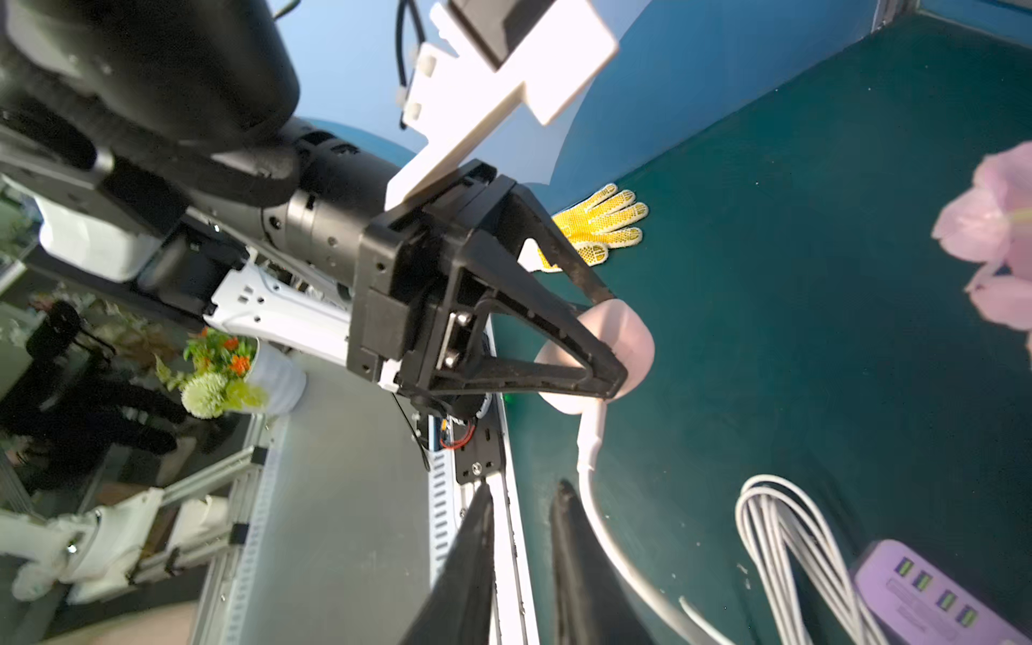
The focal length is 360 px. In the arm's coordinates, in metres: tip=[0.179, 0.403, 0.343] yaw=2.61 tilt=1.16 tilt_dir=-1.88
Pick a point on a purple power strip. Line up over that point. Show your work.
Purple power strip: at (919, 603)
Spot straight below the gripper: (684, 572)
Offset right in the picture: about 0.147 m
Offset up in the picture: about -0.018 m
Picture right, in the arm's axes = (cos(yaw), sin(yaw)) = (cos(2.61), sin(2.61)) = (-0.862, 0.507)
Picture up, in the arm's axes = (-sin(yaw), cos(yaw)) = (-0.507, -0.862)
Move = offset right * picture right + offset up * picture up = 0.147 * (-0.862, 0.507) + (-0.018) * (-0.507, -0.862) = (-0.118, 0.090) m
Target = tip + move = (0.179, 0.403) + (-0.118, 0.090) = (0.061, 0.493) m
Distance to move = sqrt((-0.118)^2 + 0.090^2) = 0.148 m
Already lined up (within 0.02 m)? 0.148 >= 0.02, so no
